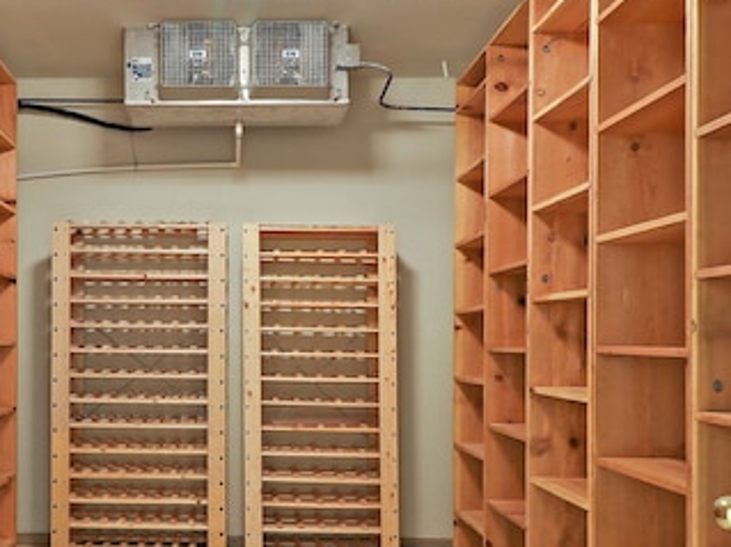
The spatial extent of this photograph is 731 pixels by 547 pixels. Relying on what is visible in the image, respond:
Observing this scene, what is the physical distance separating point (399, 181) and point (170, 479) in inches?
82.4

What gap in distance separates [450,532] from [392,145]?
2.21m

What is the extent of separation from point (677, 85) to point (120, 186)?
3.01 meters

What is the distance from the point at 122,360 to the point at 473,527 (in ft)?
6.69

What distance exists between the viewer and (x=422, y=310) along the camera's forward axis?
4432 mm

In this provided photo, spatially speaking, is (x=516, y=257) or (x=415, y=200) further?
(x=415, y=200)

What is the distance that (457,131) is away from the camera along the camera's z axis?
401 cm

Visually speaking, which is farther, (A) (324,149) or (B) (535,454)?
(A) (324,149)

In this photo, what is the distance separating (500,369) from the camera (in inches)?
139

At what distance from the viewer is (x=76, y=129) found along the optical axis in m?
4.23

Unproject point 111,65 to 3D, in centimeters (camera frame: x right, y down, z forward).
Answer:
(-139, -114, 410)

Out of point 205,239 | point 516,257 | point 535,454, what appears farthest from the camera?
point 205,239

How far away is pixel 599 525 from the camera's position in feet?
7.86

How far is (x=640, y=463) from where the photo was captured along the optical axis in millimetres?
2313

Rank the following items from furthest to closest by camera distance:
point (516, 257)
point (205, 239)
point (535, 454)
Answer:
point (205, 239) → point (516, 257) → point (535, 454)

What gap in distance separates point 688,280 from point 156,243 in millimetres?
2962

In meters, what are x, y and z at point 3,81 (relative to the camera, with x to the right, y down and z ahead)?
(-1.78, -0.96, 3.62)

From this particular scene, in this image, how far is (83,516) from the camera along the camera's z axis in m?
3.89

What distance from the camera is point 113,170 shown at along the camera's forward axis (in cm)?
423

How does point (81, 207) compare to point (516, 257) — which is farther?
point (81, 207)

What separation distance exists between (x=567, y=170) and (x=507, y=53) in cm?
80

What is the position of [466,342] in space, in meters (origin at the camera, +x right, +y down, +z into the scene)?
(0.48, 0.34, 3.85)

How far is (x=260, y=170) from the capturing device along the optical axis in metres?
4.34
